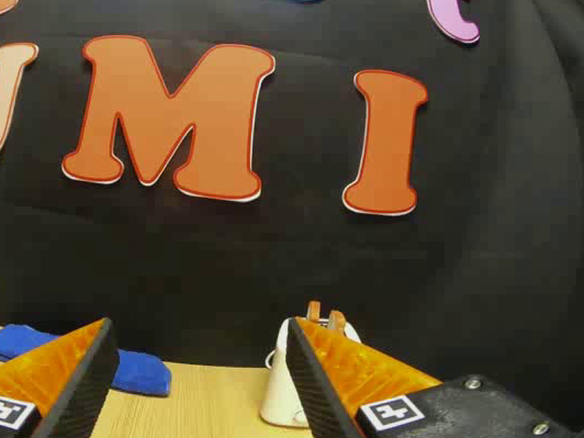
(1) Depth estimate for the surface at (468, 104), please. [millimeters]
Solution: About 642 mm.
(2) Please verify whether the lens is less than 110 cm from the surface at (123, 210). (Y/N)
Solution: Y
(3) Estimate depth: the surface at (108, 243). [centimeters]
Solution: Approximately 58.8 cm.
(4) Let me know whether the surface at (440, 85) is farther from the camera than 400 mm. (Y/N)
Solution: Y
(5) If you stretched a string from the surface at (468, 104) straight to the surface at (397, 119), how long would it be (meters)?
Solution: Close to 0.185 m.
